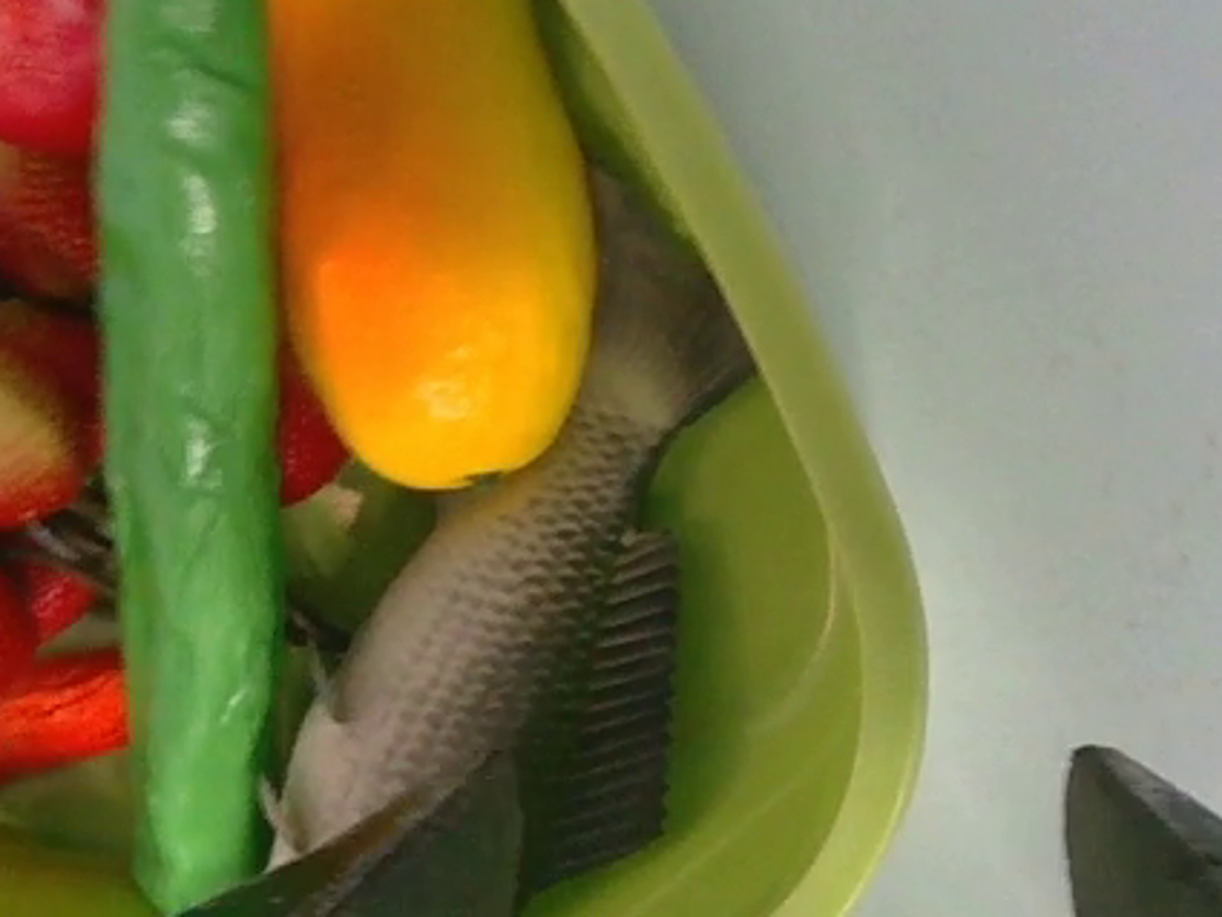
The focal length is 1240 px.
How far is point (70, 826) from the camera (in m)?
0.319
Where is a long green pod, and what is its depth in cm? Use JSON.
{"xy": [188, 199], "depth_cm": 19.1}
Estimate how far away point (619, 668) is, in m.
0.248
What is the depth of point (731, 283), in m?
0.165
